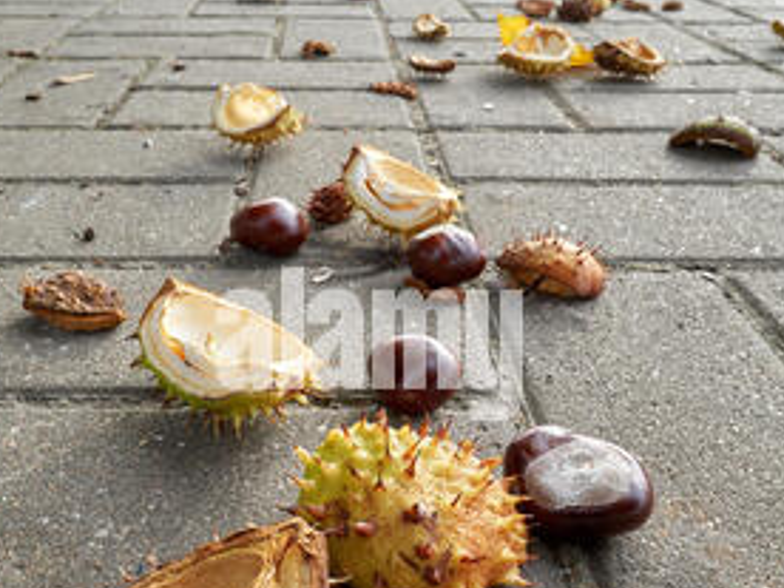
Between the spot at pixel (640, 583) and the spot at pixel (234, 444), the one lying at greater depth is the spot at pixel (234, 444).
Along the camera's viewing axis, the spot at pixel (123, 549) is 0.268 metres out.
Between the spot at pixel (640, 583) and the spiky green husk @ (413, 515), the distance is 0.066 metres.
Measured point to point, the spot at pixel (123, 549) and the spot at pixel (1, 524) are 0.036 metres apart.
